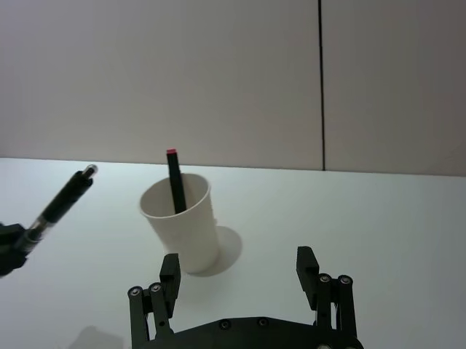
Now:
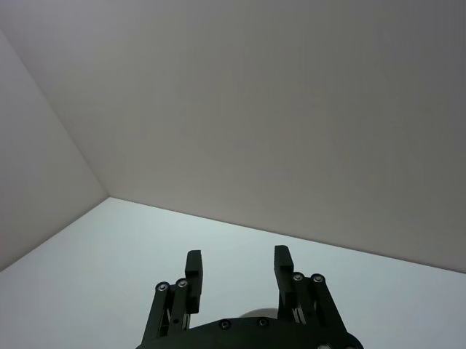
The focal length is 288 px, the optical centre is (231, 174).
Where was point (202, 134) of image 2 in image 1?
[115, 81]
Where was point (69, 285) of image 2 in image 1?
out of view
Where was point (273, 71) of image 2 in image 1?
[175, 26]
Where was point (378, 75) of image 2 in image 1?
[243, 32]
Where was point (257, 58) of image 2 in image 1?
[163, 15]
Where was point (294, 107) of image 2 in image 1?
[191, 55]
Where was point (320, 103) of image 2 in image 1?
[208, 52]
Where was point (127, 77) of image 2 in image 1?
[36, 23]
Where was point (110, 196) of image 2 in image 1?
[3, 157]
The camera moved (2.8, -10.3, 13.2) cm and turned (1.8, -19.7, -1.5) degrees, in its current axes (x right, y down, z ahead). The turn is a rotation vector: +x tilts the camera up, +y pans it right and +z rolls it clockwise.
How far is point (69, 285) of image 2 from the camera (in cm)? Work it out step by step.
Same point in image 1: out of view, so can't triangulate
Depth by eye ~ 57.8 cm
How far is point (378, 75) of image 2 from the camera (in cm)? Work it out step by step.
Same point in image 1: (243, 32)
Lens distortion: small
Corrected for the turn = (243, 32) rotated by (-1.8, 19.7, 1.5) degrees = (351, 34)
Shift in y = 34 - 75 = -41 px
Pixels from centre = 34 - 174 = -140 px
Depth = (focal length * move down - pixels from centre * move ahead) / shift = (288 * (-10.3) - (-140) * 13.2) / (-41) = (-2966.4 - (-1848)) / (-41) = -1118.4 / (-41) = 27.3 cm
